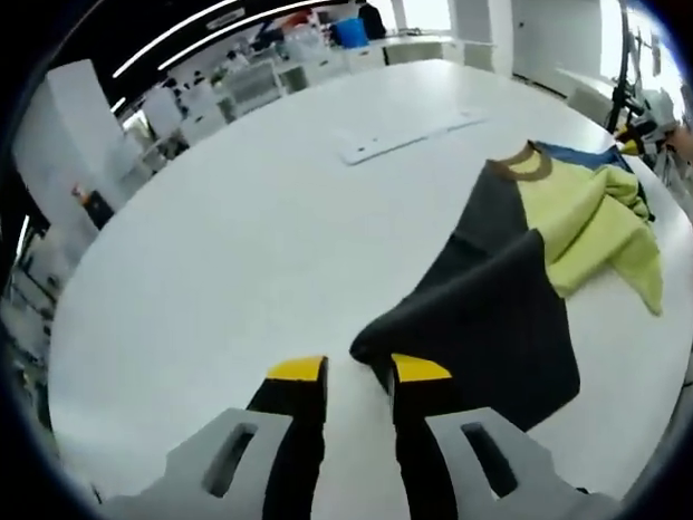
### need distance the flat white sheet at [410, 135] to the round white table at [213, 273]
A rough figure will do. Don't use digits.
Thirty-four centimetres

### Is it the round white table at [213, 273] or the spot at pixel [353, 405] that's closer to the camera?
The spot at pixel [353, 405]

### Distance of the flat white sheet at [410, 135] from the lens? A rough figure will do. Don't use digits.
Thirty-three centimetres

### Please report the distance between the lens and the spot at pixel [475, 218]. A rough figure will do. Don't use digits.
Twenty-one centimetres

### What distance is there between the spot at pixel [475, 218] and the spot at pixel [281, 250]? A rough figure will do. Don't use digits.
Twenty centimetres

### how far the spot at pixel [192, 385] from the spot at pixel [309, 269]
A rough figure will do. Don't use digits.
Eighteen centimetres

